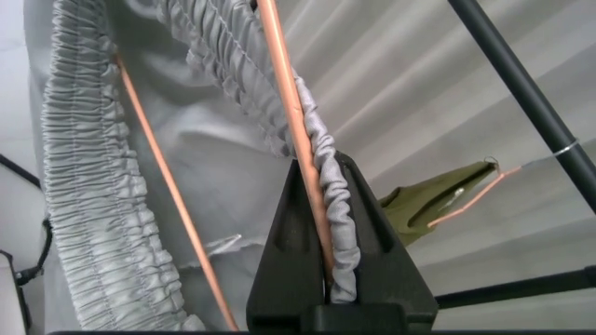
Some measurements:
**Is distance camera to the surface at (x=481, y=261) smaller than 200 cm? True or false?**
true

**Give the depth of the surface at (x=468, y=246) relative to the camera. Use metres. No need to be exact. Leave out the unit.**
1.01

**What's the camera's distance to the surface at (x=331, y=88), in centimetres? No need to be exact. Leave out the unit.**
137

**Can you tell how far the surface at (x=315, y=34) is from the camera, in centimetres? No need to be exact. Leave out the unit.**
135

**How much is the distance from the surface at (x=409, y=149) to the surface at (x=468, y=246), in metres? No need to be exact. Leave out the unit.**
0.39

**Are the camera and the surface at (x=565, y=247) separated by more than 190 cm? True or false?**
false

